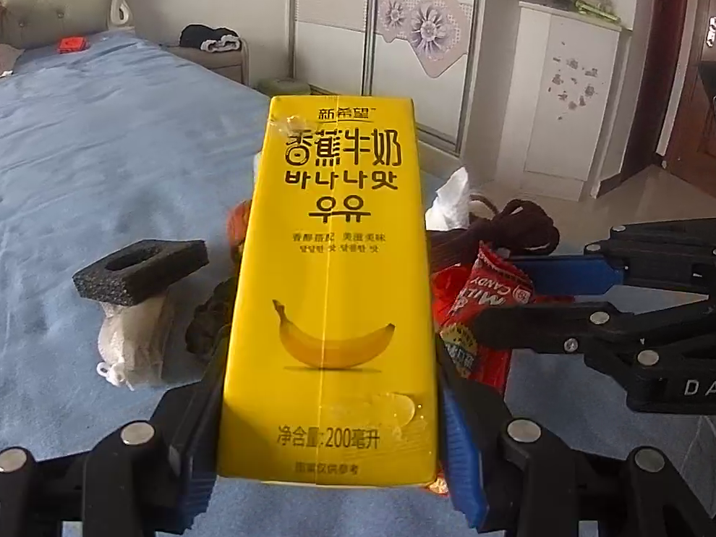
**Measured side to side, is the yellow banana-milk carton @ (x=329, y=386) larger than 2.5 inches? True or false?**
False.

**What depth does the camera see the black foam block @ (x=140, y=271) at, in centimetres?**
22.9 centimetres.

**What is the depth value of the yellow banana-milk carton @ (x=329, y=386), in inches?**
3.6 inches.

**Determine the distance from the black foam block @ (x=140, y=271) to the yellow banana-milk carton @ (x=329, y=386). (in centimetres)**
17.3 centimetres.

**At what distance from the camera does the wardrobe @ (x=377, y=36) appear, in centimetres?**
178.8 centimetres.

